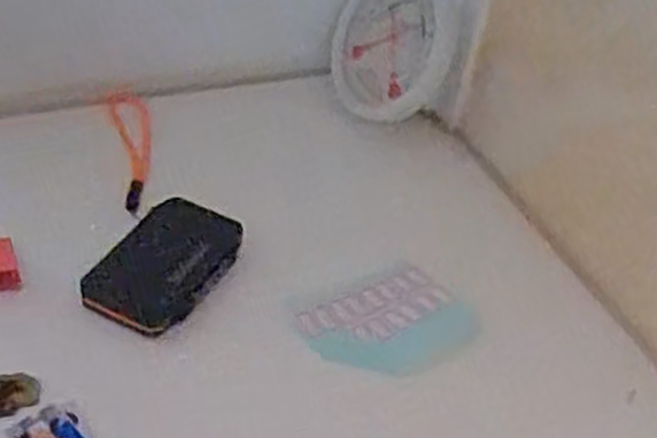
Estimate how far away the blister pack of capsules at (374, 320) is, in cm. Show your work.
Edge pixels: (321, 358), (458, 298)
True size ~ 10.5 cm
Apparent size = sqrt((458 - 321)**2 + (358 - 298)**2) = 150 px
Focal length ~ 910 px
Depth = focal length * true size / apparent size = 910 * 10.5 / 150 = 63.7 cm
